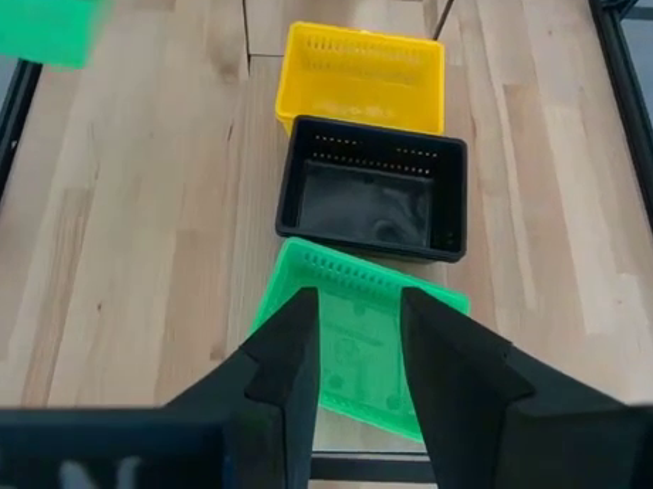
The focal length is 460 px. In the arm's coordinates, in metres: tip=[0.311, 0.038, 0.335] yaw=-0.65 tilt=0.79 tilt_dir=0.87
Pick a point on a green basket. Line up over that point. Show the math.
Green basket: at (364, 391)
Where the gripper would land: (305, 402)
Error right in the picture ≈ 0.051 m
Error up in the picture ≈ 0.009 m
Picture right, in the arm's axes = (cos(yaw), sin(yaw)) = (cos(-0.65), sin(-0.65)) = (0.796, -0.605)
Picture up, in the arm's axes = (-sin(yaw), cos(yaw)) = (0.605, 0.796)
Move = error right × picture right + error up × picture up = 0.051 × (0.796, -0.605) + 0.009 × (0.605, 0.796) = (0.046, -0.024) m
Target = tip + move = (0.311, 0.038) + (0.046, -0.024) = (0.357, 0.014) m
Distance to move = √(0.046² + (-0.024)²) = 0.052 m
Lined up before the move (within 0.02 m)? 0.052 ≥ 0.02, so no
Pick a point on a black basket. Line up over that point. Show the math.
Black basket: at (374, 184)
Where the gripper would land: (305, 402)
Error right in the picture ≈ 0.064 m
Error up in the picture ≈ 0.200 m
Picture right, in the arm's axes = (cos(yaw), sin(yaw)) = (cos(-0.65), sin(-0.65)) = (0.796, -0.605)
Picture up, in the arm's axes = (-sin(yaw), cos(yaw)) = (0.605, 0.796)
Move = error right × picture right + error up × picture up = 0.064 × (0.796, -0.605) + 0.200 × (0.605, 0.796) = (0.172, 0.120) m
Target = tip + move = (0.311, 0.038) + (0.172, 0.120) = (0.483, 0.158) m
Distance to move = √(0.172² + 0.120²) = 0.210 m
Lined up before the move (within 0.02 m)? 0.210 ≥ 0.02, so no
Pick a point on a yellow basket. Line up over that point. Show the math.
Yellow basket: at (361, 77)
Where the gripper would land: (305, 402)
Error right in the picture ≈ 0.054 m
Error up in the picture ≈ 0.324 m
Picture right, in the arm's axes = (cos(yaw), sin(yaw)) = (cos(-0.65), sin(-0.65)) = (0.796, -0.605)
Picture up, in the arm's axes = (-sin(yaw), cos(yaw)) = (0.605, 0.796)
Move = error right × picture right + error up × picture up = 0.054 × (0.796, -0.605) + 0.324 × (0.605, 0.796) = (0.239, 0.225) m
Target = tip + move = (0.311, 0.038) + (0.239, 0.225) = (0.550, 0.263) m
Distance to move = √(0.239² + 0.225²) = 0.328 m
Lined up before the move (within 0.02 m)? 0.328 ≥ 0.02, so no
